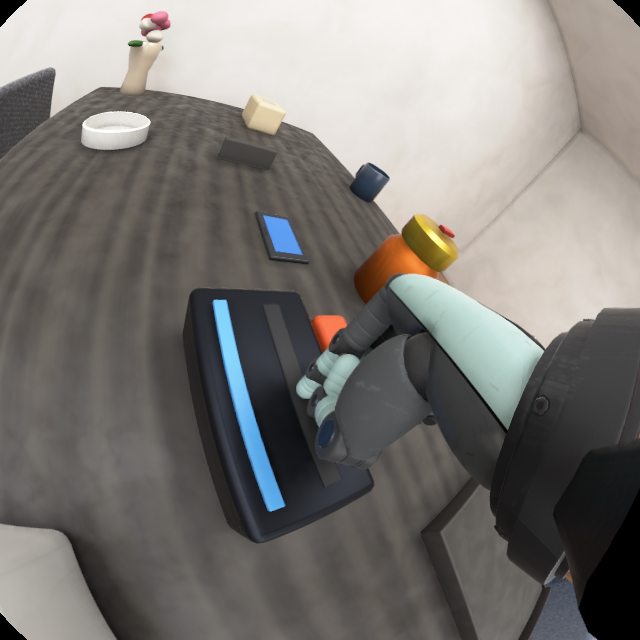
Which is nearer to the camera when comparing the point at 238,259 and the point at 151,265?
the point at 151,265

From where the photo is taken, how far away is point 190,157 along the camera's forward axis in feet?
1.313

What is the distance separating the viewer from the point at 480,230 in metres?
2.611

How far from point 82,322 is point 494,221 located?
3.454 m

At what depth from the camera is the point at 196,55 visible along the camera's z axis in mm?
598

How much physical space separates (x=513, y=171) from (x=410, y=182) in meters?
1.345

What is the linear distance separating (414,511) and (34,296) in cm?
46.2

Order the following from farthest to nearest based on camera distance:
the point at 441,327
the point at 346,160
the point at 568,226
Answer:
the point at 568,226 → the point at 346,160 → the point at 441,327

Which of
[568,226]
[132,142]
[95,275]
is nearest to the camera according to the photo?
[95,275]

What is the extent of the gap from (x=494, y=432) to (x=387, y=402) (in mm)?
36

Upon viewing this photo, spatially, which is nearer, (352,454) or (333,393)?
(352,454)

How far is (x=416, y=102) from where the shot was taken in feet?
3.619

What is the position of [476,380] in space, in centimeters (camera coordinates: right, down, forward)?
(3.5, 1.4, 5.1)

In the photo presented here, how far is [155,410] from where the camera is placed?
0.172 metres

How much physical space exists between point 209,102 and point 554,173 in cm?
331.4

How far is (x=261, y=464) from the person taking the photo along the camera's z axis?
12.6 centimetres

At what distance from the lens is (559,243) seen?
186.3 cm

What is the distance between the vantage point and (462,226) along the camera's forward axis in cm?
242.5

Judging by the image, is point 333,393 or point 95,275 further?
point 95,275

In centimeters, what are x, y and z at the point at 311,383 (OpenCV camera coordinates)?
(-0.5, 3.9, 15.6)

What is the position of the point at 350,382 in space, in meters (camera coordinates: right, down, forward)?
(0.010, 0.021, 0.087)

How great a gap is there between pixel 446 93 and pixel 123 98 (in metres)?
1.692

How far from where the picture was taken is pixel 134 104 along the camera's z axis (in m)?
0.442
